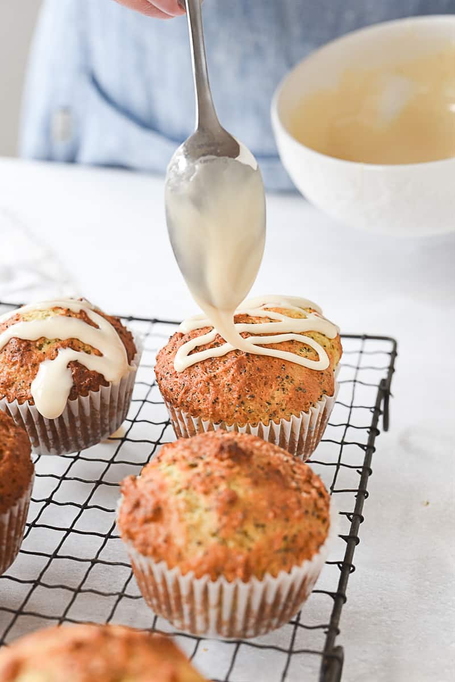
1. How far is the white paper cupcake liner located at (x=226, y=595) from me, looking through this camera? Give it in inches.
I'd estimate 16.2 inches.
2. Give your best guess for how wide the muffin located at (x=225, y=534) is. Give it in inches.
Just about 2.9 inches.
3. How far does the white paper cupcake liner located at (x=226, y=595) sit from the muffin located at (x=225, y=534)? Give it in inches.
About 0.8 inches apart.
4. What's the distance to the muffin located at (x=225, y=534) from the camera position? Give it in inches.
About 16.0 inches.
